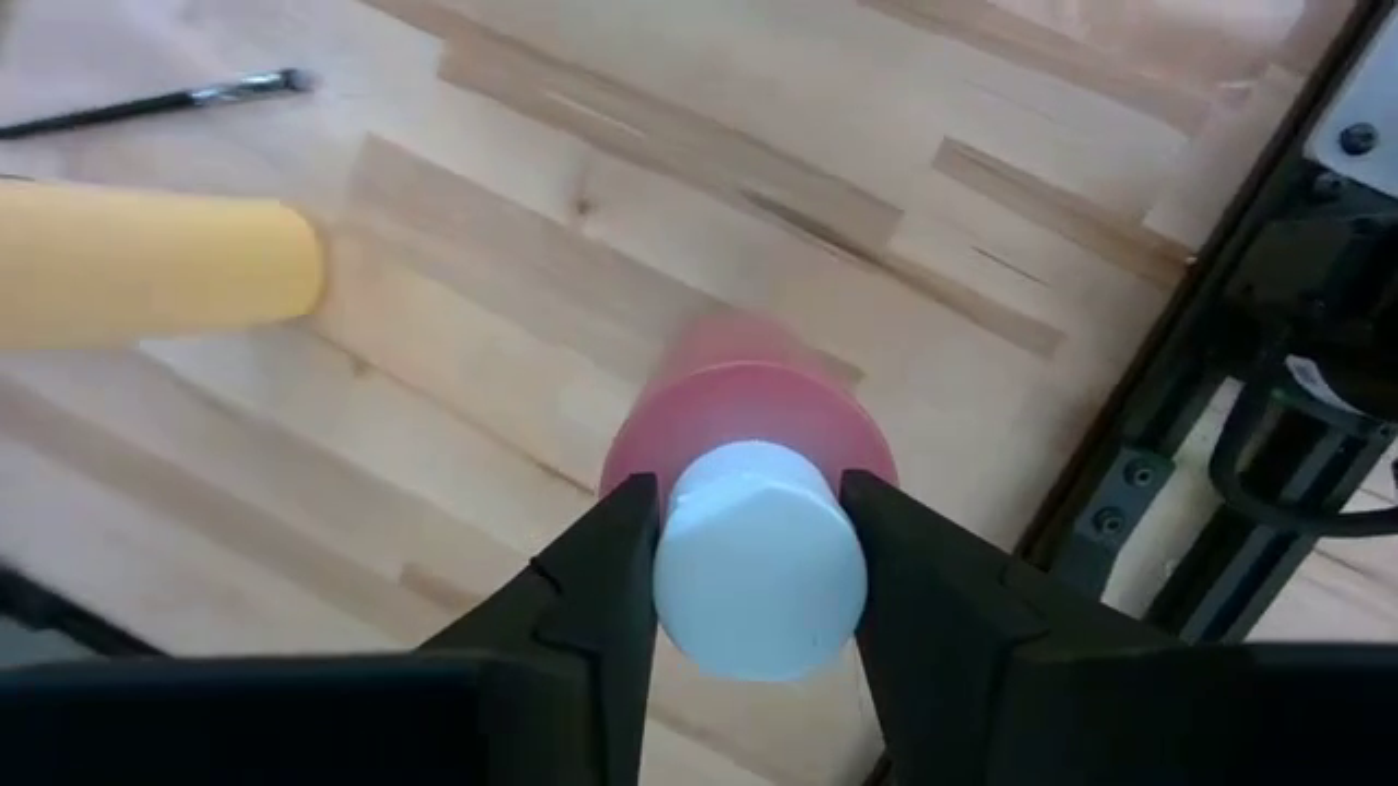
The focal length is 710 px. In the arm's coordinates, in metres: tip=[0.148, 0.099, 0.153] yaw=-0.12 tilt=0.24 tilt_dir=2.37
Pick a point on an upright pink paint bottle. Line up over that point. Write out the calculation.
Upright pink paint bottle: pixel (743, 426)
Spot straight below the gripper: (764, 509)
Gap right in the picture ~ -0.004 m
Gap up in the picture ~ 0.012 m
Picture right, in the arm's axes = (cos(yaw), sin(yaw)) = (cos(-0.12), sin(-0.12)) = (0.993, -0.120)
Picture up, in the arm's axes = (-sin(yaw), cos(yaw)) = (0.120, 0.993)
Move = gap right * picture right + gap up * picture up = -0.004 * (0.993, -0.120) + 0.012 * (0.120, 0.993) = (-0.003, 0.012) m
Goal = tip + move = (0.148, 0.099) + (-0.003, 0.012) = (0.145, 0.111) m
Distance to move = sqrt((-0.003)**2 + 0.012**2) = 0.012 m
Lined up to begin with (within 0.02 m)? 0.012 < 0.02, so yes
